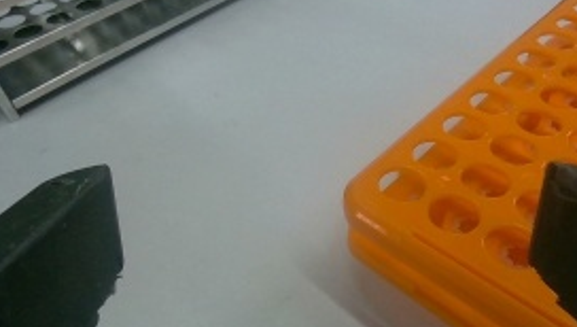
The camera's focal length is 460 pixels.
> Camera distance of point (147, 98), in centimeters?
Roughly 31.7 centimeters
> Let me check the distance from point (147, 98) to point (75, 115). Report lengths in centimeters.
Roughly 4.8 centimeters
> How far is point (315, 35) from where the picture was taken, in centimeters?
Roughly 36.2 centimeters
